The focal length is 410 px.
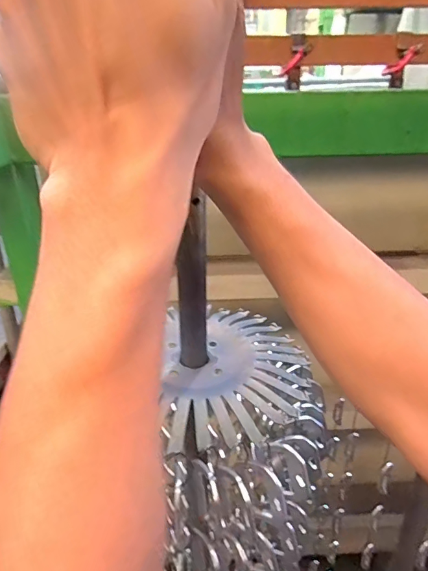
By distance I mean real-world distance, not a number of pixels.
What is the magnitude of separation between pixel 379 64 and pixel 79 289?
0.992 meters

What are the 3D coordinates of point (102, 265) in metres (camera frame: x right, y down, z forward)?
(-0.041, -0.007, 0.151)

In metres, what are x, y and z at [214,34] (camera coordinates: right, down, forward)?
(0.000, -0.091, 0.150)

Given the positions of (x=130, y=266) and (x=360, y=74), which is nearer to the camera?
(x=130, y=266)

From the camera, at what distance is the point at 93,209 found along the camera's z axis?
15.4cm

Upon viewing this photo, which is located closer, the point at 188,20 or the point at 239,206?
the point at 188,20

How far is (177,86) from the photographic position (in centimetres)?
14.7

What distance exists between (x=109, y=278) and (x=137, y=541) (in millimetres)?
112

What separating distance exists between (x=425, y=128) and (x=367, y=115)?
7.3 cm

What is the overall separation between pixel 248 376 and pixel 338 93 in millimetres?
376

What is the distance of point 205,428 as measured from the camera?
1.004 feet

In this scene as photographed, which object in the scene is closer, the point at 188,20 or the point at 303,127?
the point at 188,20

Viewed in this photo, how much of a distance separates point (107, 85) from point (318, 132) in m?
0.438

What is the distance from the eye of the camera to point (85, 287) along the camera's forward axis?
0.151 meters

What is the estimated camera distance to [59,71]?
0.143 meters

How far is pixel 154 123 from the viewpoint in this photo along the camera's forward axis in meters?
0.149

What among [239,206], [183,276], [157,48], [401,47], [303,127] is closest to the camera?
[157,48]

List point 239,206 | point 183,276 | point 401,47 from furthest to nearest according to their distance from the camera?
point 401,47
point 183,276
point 239,206

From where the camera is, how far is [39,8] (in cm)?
13.5

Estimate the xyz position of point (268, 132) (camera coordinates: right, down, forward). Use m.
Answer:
(0.068, -0.192, 0.516)

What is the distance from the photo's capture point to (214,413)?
319mm

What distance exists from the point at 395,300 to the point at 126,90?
171 mm

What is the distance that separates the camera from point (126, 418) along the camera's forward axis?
0.530 ft
